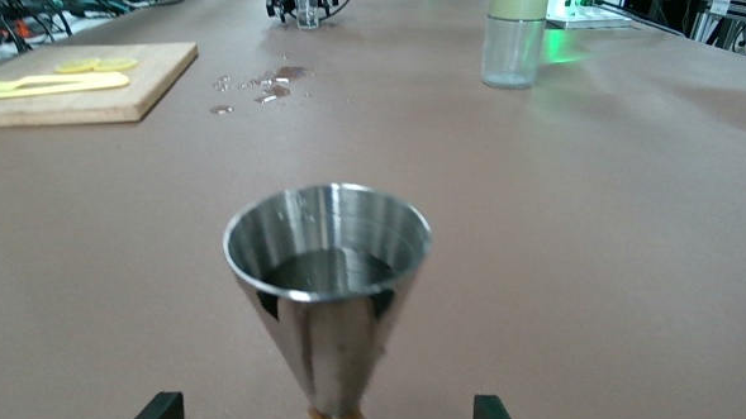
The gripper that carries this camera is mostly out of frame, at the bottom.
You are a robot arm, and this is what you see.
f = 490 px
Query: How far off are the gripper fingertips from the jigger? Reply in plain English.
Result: The fingertips are 5.8 cm from the jigger.
